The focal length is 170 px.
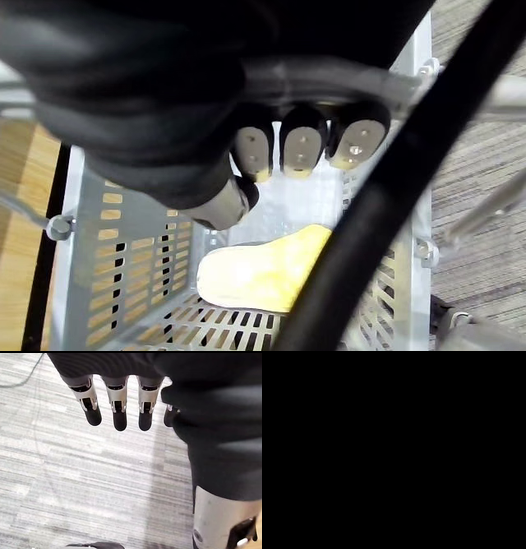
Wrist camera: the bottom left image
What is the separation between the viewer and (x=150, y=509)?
635mm

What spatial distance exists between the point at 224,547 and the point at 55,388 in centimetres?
96.7

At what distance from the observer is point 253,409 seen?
51mm

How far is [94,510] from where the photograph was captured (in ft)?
1.985

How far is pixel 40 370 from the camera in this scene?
0.919 meters

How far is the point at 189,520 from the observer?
635 mm

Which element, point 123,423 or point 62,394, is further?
point 62,394

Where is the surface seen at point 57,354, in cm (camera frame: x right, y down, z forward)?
(-3.0, -4.0, 7.5)

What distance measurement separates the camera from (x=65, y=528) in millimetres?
566

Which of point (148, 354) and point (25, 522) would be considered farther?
point (25, 522)

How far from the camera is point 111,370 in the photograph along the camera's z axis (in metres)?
0.076

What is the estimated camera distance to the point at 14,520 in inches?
22.11

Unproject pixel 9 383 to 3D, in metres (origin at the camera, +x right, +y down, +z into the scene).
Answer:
(-0.568, -0.314, 0.847)

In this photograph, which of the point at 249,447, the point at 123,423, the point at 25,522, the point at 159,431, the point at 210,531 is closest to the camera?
the point at 249,447

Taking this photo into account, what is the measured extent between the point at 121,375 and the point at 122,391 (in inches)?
2.75

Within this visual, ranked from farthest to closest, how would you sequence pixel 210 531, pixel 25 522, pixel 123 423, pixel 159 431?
pixel 159 431
pixel 25 522
pixel 123 423
pixel 210 531

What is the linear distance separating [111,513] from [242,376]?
62.6 centimetres

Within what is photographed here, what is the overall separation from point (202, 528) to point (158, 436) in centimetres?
77.0

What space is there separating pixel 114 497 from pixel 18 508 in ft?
1.089

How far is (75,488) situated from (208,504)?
636 mm

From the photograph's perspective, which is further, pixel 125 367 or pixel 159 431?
pixel 159 431

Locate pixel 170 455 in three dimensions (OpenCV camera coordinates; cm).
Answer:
(18.8, 2.0, 78.3)

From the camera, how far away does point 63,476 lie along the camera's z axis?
2.144ft
